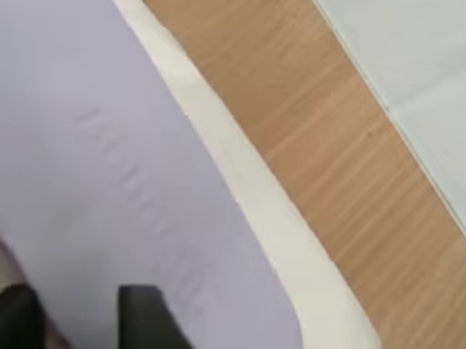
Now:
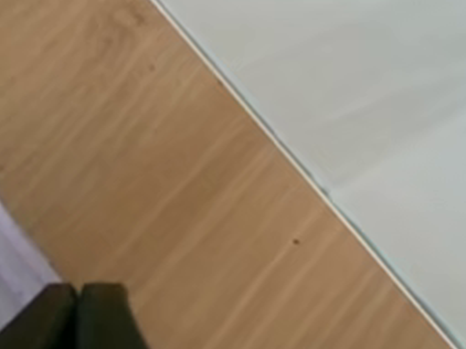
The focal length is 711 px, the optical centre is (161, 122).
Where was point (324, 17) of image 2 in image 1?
[401, 0]
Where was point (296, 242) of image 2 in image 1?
[370, 134]
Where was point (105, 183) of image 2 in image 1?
[267, 77]
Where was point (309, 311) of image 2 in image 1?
[375, 176]
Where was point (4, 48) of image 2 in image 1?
out of view
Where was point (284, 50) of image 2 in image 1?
[369, 20]
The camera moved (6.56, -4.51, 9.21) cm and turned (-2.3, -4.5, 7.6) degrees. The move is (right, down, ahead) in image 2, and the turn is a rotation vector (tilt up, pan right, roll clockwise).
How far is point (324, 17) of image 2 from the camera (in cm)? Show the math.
Same point in image 1: (401, 0)
Lens distortion: small
Without the rotation = (401, 0) rotated by (2.3, 4.5, -7.6) degrees = (446, -69)
Disparity in x = 446 − 324 = 122 px
Pixels from centre = 446 − 161 = 285 px
Depth = (focal length × move right − pixels from centre × move ahead) / disparity = (711 × 6.56 − 285 × 9.21) / 122 = (4664.16 − 2624.85) / 122 = 2039.31 / 122 = 16.7 cm
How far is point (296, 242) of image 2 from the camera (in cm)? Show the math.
Same point in image 1: (370, 134)
Lens distortion: small
Without the rotation = (370, 134) rotated by (2.3, 4.5, -7.6) degrees = (430, 73)
Disparity in y = 73 − 242 = -169 px
Pixels from centre = 73 − 122 = -49 px
Depth = (focal length × move down − pixels from centre × move ahead) / disparity = (711 × (-4.51) − (-49) × 9.21) / (-169) = (-3206.61 − (-451.29)) / (-169) = -2755.32 / (-169) = 16.3 cm
